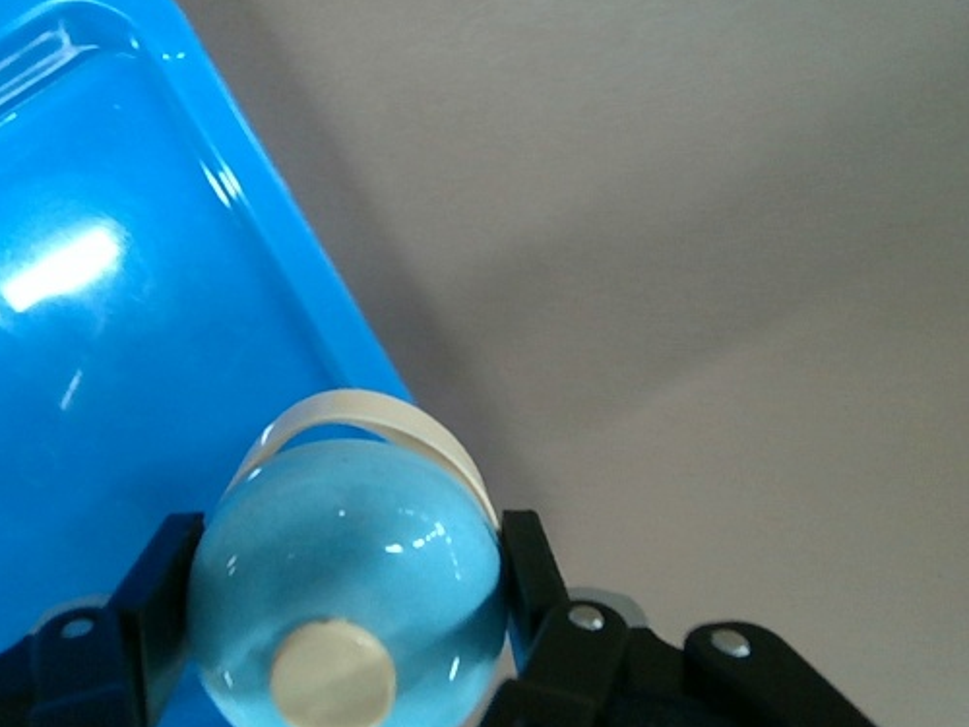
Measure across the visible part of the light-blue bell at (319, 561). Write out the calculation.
Physical size ~ 5.2 cm
Opposite edges: (194, 561), (500, 561)
Apparent size = 500 - 194 = 306 px
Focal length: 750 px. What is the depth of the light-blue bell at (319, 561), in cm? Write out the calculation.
Distance = focal length * physical size / apparent size = 750 * 5.2 / 306 = 12.7 cm
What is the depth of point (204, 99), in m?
0.219
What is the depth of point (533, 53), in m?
0.246
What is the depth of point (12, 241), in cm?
25.7
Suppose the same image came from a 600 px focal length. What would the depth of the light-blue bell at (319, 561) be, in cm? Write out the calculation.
Distance = focal length * physical size / apparent size = 600 * 5.2 / 306 = 10.2 cm
